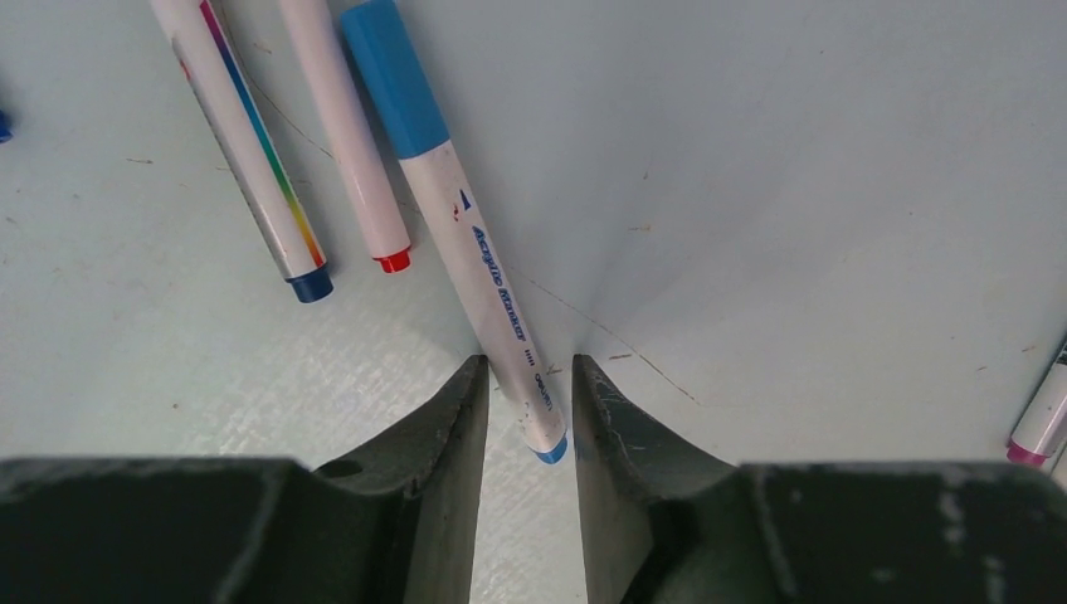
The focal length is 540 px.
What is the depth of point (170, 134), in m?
0.12
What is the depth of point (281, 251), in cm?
12.2
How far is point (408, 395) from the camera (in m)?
0.15
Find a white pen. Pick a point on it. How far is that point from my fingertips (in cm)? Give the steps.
Where the fingertips would meet: at (528, 367), depth ≈ 14.9 cm
White pen: at (487, 308), depth ≈ 13.6 cm
Ahead = object depth − fingertip depth = 13.6 − 14.9 = -1.3 cm
Right of the fingertips ≈ -1.0 cm
Down from the fingertips ≈ -1.6 cm
Total distance = √(ahead² + right² + down²) = √((-1.3)² + (-1.0)² + (-1.6)²) = 2.3 cm
